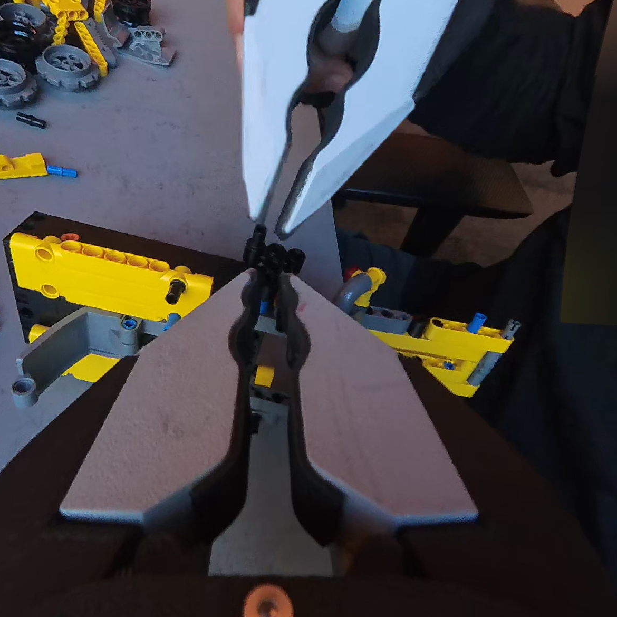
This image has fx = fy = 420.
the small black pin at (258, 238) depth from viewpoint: 6.5 inches.
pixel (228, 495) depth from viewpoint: 2.8 inches.
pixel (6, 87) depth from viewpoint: 9.8 inches.
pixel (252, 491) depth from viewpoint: 7.5 inches.
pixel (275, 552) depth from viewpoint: 7.1 inches.
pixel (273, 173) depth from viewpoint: 5.6 inches.
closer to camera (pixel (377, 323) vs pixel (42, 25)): Pixel (377, 323).
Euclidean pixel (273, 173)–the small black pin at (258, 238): 1.1 inches.
